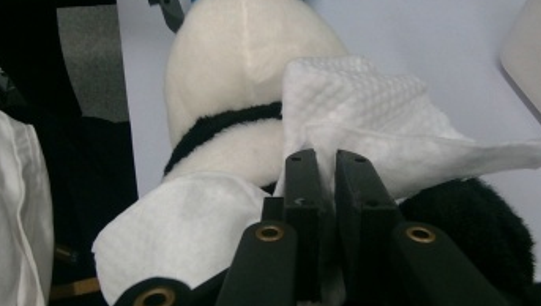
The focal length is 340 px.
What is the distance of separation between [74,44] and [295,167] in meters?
1.602

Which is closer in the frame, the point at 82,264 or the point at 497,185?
the point at 497,185

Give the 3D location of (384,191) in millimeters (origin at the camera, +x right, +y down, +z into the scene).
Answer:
(26, 9, 78)

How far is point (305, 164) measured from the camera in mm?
94

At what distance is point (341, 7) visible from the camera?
388 mm

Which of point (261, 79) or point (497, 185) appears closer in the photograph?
point (261, 79)

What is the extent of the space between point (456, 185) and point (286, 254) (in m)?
0.071

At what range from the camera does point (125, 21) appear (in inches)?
15.21

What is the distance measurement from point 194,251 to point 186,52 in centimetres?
12.3

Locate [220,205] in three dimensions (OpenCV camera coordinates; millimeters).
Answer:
(-16, 17, 112)

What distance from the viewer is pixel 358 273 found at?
74 millimetres

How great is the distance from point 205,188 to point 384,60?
27.5 cm

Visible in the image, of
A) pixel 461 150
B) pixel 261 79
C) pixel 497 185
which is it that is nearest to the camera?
pixel 461 150

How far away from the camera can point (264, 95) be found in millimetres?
182

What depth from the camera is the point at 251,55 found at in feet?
0.582

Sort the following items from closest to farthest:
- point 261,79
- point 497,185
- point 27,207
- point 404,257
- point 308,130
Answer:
point 404,257, point 308,130, point 261,79, point 497,185, point 27,207

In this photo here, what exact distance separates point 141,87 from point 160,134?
6.2cm

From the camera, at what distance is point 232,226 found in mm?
102

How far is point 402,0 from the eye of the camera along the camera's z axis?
0.390m

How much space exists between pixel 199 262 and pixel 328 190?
0.144ft

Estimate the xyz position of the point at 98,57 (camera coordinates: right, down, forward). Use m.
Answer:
(-0.669, -0.373, 1.371)

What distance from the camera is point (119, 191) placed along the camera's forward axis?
35.8cm
